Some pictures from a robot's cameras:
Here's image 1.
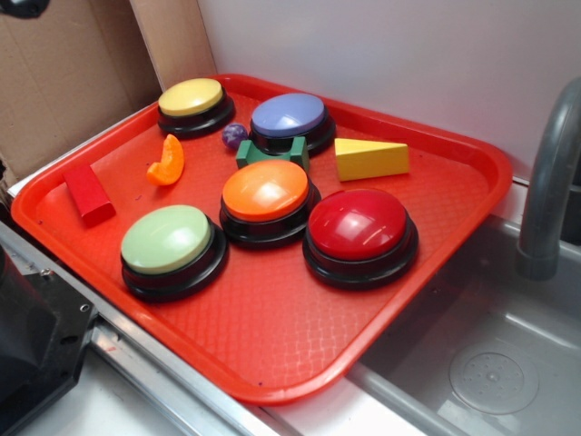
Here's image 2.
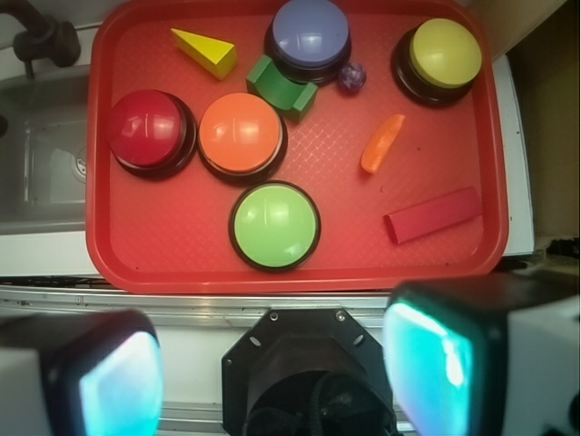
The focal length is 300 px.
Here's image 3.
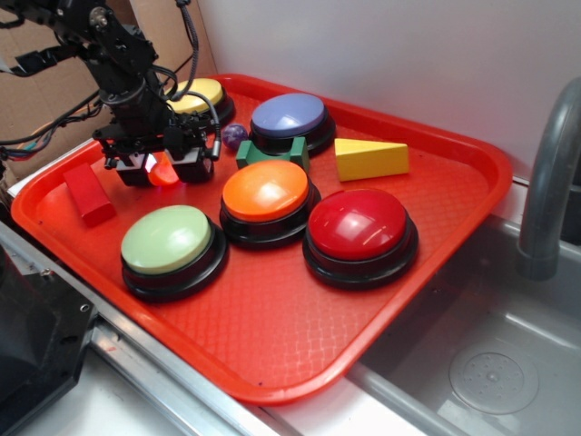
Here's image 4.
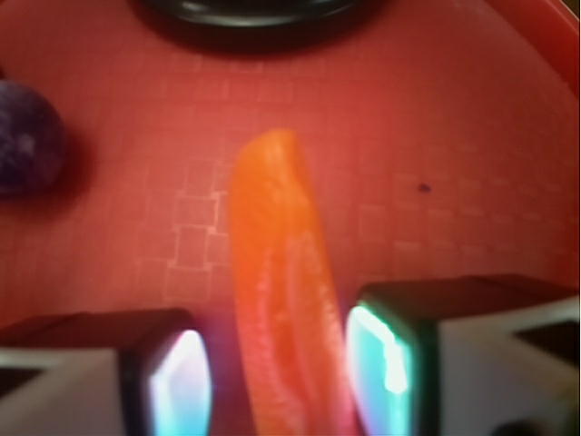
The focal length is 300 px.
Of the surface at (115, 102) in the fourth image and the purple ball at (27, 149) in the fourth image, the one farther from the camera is the surface at (115, 102) in the fourth image.
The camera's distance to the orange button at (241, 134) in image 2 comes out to 26.4 centimeters.
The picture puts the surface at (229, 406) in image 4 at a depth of 6.3 centimeters.
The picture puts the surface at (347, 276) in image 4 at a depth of 6.9 centimeters.
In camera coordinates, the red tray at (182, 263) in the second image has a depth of 29.1 centimeters.
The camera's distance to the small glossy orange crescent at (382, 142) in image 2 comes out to 27.7 centimeters.
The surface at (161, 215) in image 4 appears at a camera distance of 7.1 centimeters.
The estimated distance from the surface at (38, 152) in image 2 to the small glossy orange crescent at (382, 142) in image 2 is 34.7 centimeters.
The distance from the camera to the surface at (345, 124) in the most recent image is 7.6 centimeters.
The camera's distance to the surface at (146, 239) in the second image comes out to 29.1 centimeters.
